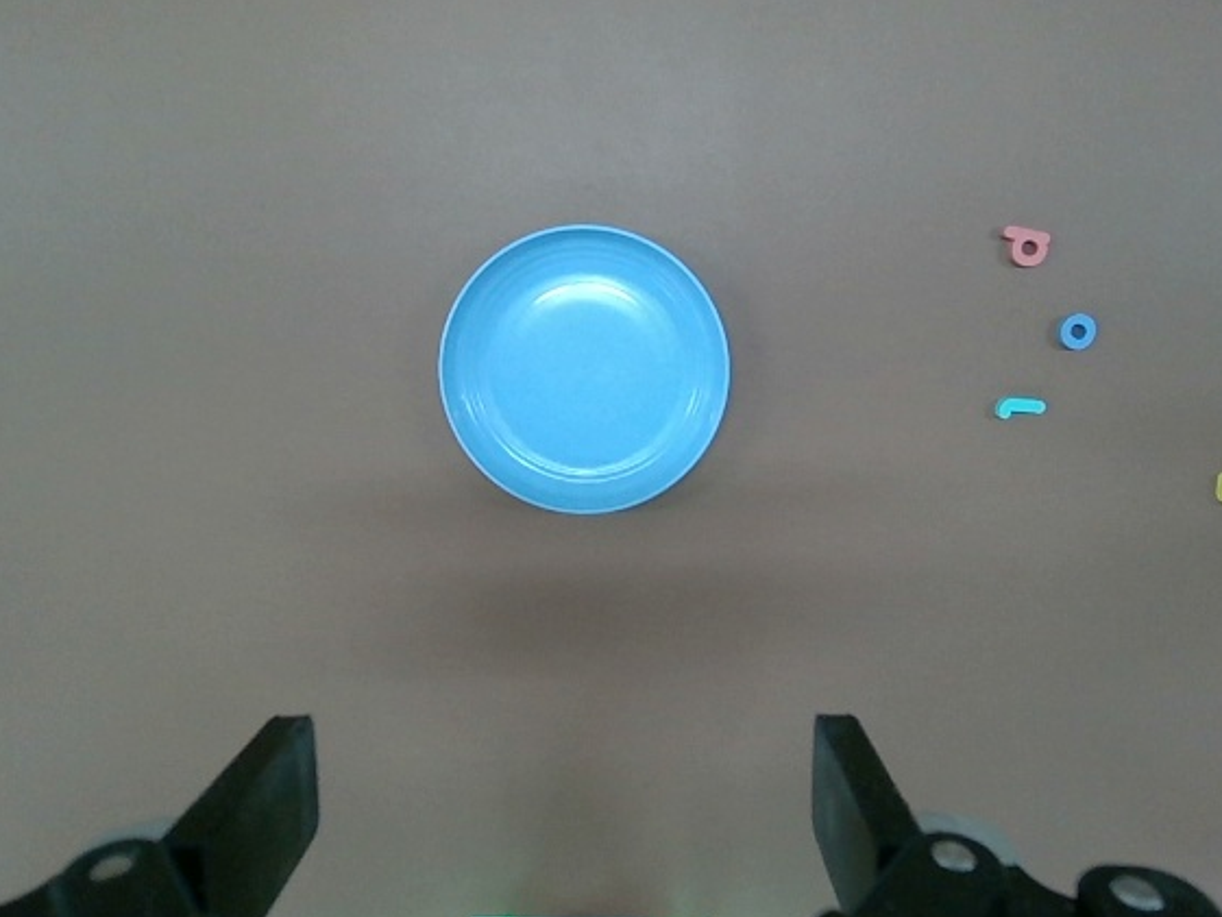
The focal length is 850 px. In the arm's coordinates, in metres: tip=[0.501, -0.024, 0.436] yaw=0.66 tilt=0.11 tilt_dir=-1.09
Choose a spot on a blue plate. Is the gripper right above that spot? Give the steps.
Blue plate: at (582, 345)
Where the gripper would land: (618, 384)
Error right in the picture ≈ -0.024 m
Error up in the picture ≈ 0.028 m
Picture right, in the arm's axes = (cos(yaw), sin(yaw)) = (cos(0.66), sin(0.66)) = (0.790, 0.613)
Picture up, in the arm's axes = (-sin(yaw), cos(yaw)) = (-0.613, 0.790)
Move = error right × picture right + error up × picture up = -0.024 × (0.790, 0.613) + 0.028 × (-0.613, 0.790) = (-0.036, 0.007) m
Target = tip + move = (0.501, -0.024) + (-0.036, 0.007) = (0.465, -0.017) m
Length of the move = √((-0.036)² + 0.007²) = 0.037 m
Lined up (within 0.02 m)? 0.037 ≥ 0.02, so no
